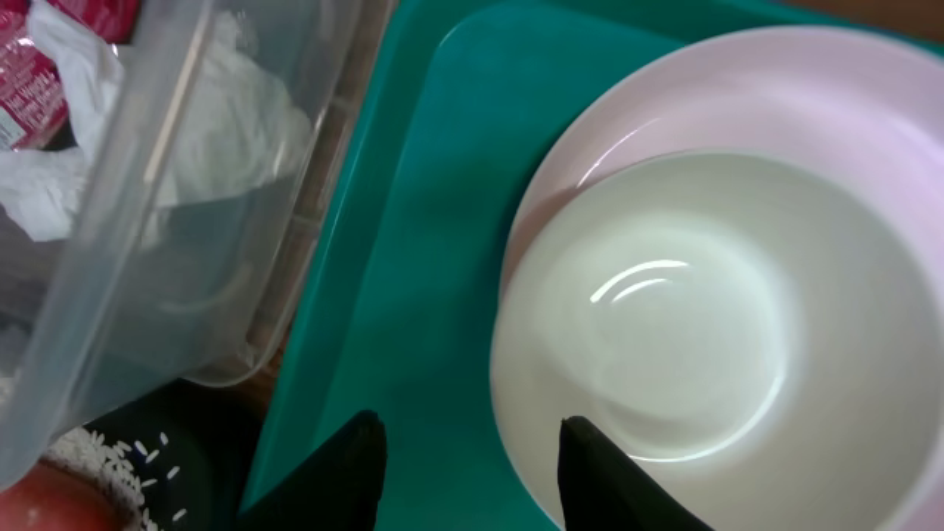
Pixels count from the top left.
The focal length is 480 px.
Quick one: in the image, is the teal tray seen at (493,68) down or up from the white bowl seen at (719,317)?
Up.
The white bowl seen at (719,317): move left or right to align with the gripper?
Left.
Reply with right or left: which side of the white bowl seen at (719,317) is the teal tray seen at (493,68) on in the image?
Left.
